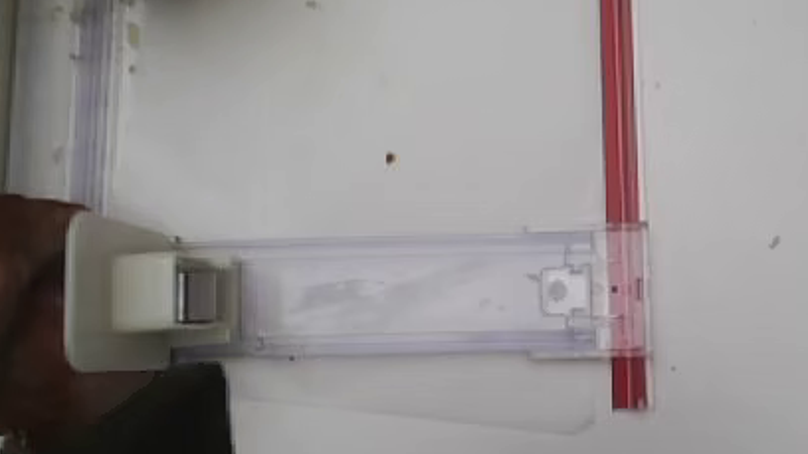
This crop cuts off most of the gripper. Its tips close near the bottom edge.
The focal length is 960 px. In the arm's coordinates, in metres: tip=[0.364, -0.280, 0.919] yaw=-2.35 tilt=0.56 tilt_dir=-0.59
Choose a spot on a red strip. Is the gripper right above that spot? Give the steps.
Red strip: at (624, 121)
Spot straight below the gripper: (609, 383)
Gap right in the picture ≈ 0.005 m
Gap up in the picture ≈ 0.078 m
Picture right, in the arm's axes = (cos(yaw), sin(yaw)) = (cos(-2.35), sin(-2.35)) = (-0.703, -0.711)
Picture up, in the arm's axes = (-sin(yaw), cos(yaw)) = (0.711, -0.703)
Move = gap right × picture right + gap up × picture up = 0.005 × (-0.703, -0.711) + 0.078 × (0.711, -0.703) = (0.052, -0.058) m
Target = tip + move = (0.364, -0.280) + (0.052, -0.058) = (0.416, -0.338) m
Length of the move = √(0.052² + (-0.058)²) = 0.078 m
Lined up (within 0.02 m)? 0.078 ≥ 0.02, so no
